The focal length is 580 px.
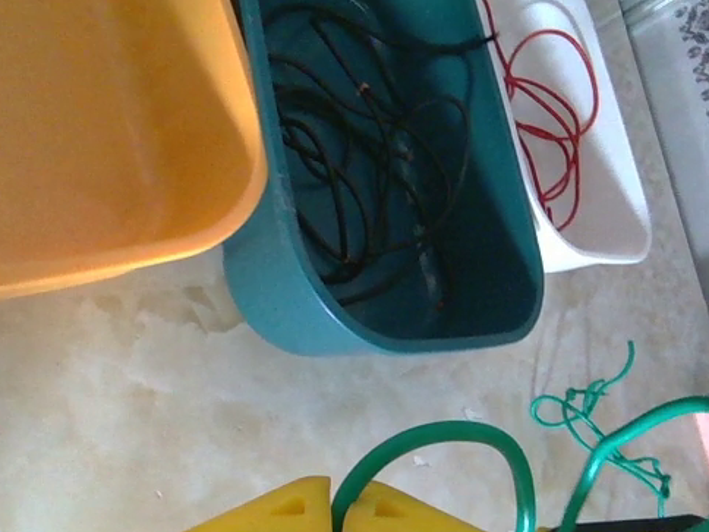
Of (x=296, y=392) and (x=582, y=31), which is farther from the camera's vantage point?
(x=582, y=31)

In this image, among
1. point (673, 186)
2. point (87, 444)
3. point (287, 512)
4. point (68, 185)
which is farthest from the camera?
point (673, 186)

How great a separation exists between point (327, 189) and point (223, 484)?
0.506 ft

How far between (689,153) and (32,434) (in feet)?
2.582

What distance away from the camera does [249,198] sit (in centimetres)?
18.9

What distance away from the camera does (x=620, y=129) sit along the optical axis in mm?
436

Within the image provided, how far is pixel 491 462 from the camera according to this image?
1.077 feet

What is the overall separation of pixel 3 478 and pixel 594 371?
1.287 feet

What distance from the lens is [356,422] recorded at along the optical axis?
0.896 ft

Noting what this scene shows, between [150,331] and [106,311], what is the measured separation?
0.060 feet

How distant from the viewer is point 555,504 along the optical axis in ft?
1.170

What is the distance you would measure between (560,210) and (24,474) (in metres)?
0.393

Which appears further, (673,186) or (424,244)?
(673,186)

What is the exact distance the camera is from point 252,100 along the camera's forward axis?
200 millimetres

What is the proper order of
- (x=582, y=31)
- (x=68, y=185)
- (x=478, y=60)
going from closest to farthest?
(x=68, y=185) → (x=478, y=60) → (x=582, y=31)

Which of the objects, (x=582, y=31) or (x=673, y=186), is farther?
(x=673, y=186)

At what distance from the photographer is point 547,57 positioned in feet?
1.559

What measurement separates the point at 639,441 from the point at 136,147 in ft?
1.386

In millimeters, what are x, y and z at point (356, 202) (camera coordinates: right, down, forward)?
(1, -33, 313)

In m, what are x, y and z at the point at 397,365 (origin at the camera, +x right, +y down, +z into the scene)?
(0.023, 0.053, 0.303)

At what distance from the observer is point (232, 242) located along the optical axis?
0.748ft

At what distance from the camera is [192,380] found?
0.226m

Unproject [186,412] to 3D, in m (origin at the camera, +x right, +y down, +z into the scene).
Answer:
(-0.066, 0.057, 0.220)
